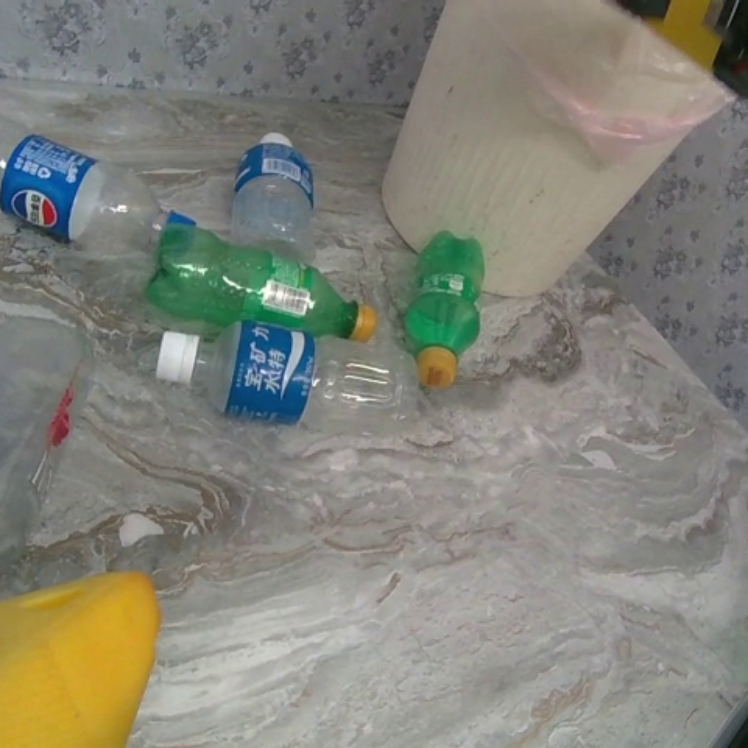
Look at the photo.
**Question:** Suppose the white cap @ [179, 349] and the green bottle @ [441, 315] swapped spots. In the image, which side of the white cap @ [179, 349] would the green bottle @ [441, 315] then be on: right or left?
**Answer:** Left.

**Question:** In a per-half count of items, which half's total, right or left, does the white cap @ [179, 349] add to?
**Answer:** Left.

